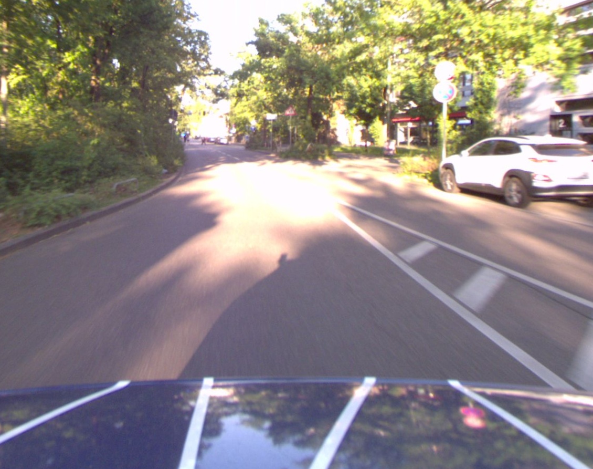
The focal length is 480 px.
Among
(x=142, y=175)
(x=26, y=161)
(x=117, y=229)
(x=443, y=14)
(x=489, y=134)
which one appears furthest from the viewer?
(x=489, y=134)

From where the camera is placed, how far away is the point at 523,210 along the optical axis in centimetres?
1130

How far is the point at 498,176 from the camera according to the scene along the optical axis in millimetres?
11858

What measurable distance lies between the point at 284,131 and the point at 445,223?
61.4m

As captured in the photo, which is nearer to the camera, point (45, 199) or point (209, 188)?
point (45, 199)

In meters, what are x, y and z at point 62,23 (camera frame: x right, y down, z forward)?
(-4.96, -4.38, 8.82)

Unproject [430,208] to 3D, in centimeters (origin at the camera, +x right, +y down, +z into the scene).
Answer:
(285, -68, 1157)

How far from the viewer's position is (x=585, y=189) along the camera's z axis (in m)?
10.9

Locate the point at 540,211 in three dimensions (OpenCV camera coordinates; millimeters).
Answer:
(5089, -621, 11592)

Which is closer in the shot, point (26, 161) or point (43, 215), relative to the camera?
point (43, 215)

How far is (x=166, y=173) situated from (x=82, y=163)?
6.90 metres

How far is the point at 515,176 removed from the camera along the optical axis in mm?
11344

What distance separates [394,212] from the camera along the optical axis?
10559 mm

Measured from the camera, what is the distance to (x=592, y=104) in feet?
86.7

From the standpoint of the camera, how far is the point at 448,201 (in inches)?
507

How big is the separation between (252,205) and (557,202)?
22.0ft

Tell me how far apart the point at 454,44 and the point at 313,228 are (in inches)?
399

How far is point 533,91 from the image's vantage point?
25.2 meters

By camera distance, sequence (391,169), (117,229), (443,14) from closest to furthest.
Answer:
(117,229) < (443,14) < (391,169)

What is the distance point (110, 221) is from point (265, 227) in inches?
122

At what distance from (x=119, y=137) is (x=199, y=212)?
5580mm

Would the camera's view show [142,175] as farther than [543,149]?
Yes

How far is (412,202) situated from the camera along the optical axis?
1225cm
